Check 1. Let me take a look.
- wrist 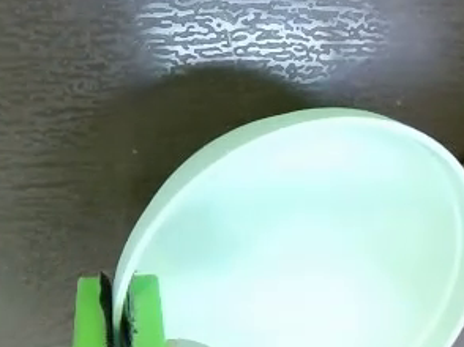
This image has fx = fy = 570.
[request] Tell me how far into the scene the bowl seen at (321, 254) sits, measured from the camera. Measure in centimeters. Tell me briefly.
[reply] Approximately 18.3 cm.
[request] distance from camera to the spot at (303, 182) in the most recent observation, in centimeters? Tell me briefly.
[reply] It's roughly 17.0 cm from the lens.
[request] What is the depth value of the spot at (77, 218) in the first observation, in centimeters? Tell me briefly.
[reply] Depth: 18.6 cm.
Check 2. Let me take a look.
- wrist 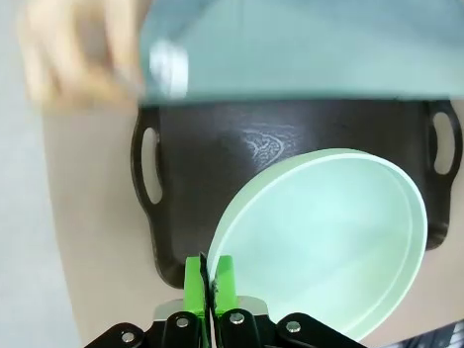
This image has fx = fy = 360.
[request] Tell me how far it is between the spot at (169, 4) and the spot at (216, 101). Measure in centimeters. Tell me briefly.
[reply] Just about 13.1 cm.
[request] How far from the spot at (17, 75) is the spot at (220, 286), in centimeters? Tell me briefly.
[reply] 117.7 cm or so.
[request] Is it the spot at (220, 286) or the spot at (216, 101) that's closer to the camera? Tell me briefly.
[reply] The spot at (220, 286), by the look of it.
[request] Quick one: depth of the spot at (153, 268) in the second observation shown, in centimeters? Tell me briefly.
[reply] Its depth is about 42.2 cm.
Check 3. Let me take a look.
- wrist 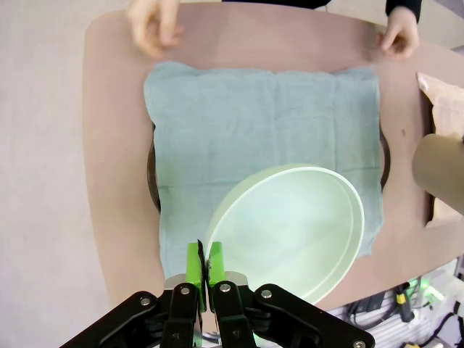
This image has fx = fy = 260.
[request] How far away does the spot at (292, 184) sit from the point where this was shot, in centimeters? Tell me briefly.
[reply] It's about 16.2 cm away.
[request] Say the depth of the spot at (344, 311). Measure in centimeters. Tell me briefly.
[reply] About 64.9 cm.
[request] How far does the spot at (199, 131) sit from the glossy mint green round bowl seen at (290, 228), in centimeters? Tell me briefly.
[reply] Roughly 26.0 cm in a straight line.
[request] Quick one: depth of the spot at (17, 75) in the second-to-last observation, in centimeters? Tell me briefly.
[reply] 100.0 cm, roughly.
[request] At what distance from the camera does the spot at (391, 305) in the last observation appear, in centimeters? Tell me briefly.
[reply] It's 68.1 cm away.
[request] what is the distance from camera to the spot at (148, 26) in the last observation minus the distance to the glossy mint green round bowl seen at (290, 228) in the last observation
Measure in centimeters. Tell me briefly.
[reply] 12.7 cm behind.
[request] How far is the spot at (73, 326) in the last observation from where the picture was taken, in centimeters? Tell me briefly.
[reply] Approximately 114.7 cm.
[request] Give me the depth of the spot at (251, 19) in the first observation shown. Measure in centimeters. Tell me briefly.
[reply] It's 17.8 cm away.
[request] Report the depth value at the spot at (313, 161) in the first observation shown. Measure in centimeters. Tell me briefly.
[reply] Roughly 16.6 cm.
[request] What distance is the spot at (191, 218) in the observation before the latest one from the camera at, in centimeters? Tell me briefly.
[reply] Depth: 41.6 cm.
